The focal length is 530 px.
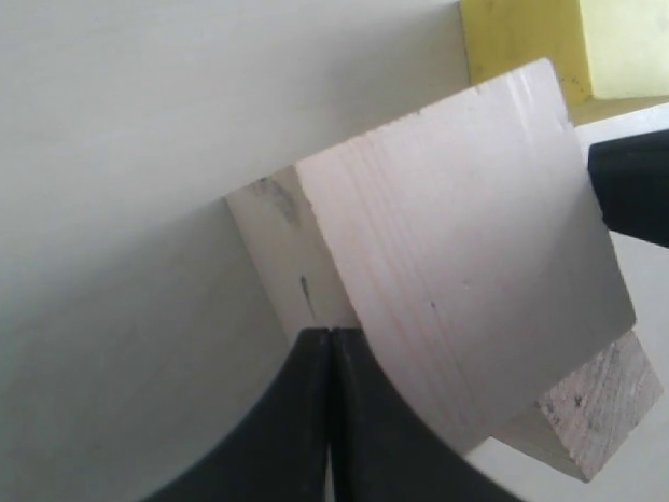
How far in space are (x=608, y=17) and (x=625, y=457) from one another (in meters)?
0.202

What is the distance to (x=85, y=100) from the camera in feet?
0.559

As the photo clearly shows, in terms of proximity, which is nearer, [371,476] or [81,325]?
[371,476]

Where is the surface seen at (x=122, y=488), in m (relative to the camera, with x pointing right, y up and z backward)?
(-0.068, -0.076, -0.175)

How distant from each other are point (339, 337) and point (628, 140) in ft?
0.312

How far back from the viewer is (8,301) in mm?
162

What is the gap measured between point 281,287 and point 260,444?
9.9 cm

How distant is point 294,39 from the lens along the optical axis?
0.651 feet

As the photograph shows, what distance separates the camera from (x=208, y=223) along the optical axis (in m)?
0.185

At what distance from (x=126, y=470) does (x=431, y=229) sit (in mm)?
127

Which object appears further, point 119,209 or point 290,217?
point 119,209

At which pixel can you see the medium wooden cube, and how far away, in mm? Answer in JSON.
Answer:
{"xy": [591, 413], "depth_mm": 186}

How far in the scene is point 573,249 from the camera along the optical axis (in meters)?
0.144

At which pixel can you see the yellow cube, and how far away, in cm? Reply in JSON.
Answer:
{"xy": [565, 42], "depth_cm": 18.1}

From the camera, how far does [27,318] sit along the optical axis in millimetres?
164

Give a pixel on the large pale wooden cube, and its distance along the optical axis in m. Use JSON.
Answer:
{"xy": [461, 252], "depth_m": 0.131}

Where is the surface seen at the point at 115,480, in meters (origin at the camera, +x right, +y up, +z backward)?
(-0.070, -0.073, -0.174)

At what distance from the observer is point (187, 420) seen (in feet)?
0.600

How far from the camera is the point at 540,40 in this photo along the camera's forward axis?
0.190m

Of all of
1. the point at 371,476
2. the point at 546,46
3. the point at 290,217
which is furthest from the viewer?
the point at 546,46
